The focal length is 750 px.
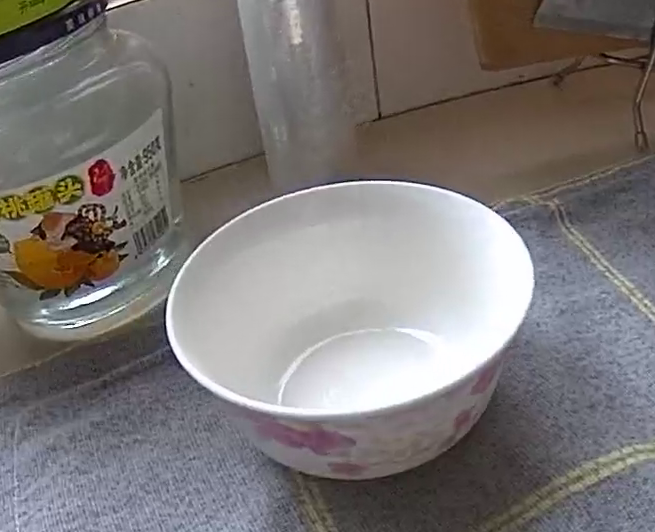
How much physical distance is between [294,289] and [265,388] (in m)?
0.04

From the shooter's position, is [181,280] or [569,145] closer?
[181,280]

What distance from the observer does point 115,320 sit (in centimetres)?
31.5

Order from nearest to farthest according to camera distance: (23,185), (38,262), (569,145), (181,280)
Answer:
(181,280) < (23,185) < (38,262) < (569,145)

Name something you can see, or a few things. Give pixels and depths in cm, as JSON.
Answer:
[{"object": "grey mat", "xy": [624, 441], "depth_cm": 21.8}, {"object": "flowered bowl", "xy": [351, 326], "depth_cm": 27.2}]

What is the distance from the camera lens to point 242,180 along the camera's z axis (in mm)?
402

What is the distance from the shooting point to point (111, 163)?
0.911 ft

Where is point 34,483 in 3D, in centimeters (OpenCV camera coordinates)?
(-10.8, 7.4, 24.7)

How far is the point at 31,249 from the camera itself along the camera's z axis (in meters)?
0.28

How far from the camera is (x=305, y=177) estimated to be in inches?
14.49

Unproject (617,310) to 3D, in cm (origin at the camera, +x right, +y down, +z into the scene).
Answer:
(11.2, 1.5, 27.3)

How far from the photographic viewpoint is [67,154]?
27.0 cm

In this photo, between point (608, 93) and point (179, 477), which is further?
point (608, 93)

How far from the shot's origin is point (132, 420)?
0.26 m

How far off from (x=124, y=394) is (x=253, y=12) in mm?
173

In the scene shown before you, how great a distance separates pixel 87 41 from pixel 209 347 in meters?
0.14

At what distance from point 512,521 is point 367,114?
0.948ft

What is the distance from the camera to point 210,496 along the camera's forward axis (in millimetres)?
232
